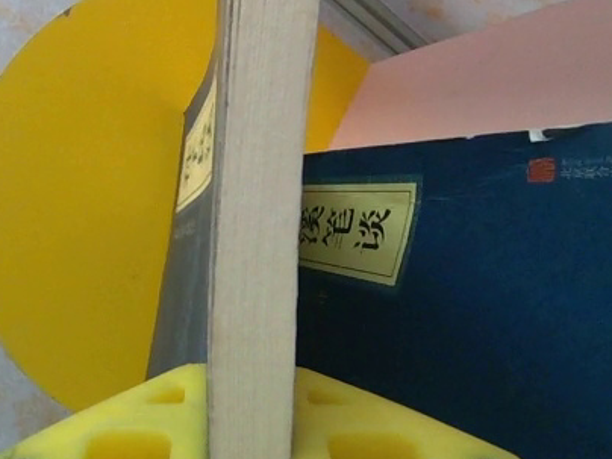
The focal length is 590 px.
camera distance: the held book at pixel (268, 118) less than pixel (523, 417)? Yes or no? yes
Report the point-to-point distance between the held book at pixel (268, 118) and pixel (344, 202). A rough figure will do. 5 inches
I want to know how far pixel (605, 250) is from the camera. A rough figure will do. 5 inches
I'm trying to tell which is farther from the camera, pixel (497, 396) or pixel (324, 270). pixel (324, 270)
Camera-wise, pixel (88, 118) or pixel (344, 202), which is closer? pixel (344, 202)
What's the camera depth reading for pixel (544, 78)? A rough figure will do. 7 inches
